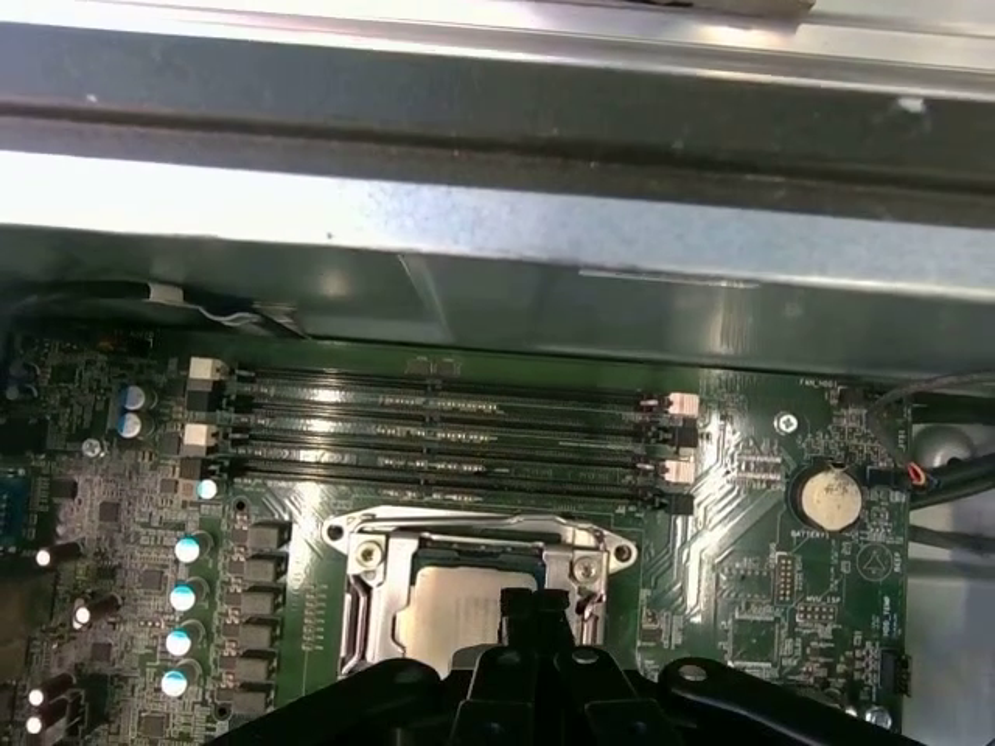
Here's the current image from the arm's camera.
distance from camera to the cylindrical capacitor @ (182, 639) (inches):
7.5
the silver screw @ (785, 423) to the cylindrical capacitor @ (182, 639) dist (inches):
8.1
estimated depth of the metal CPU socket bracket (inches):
7.6
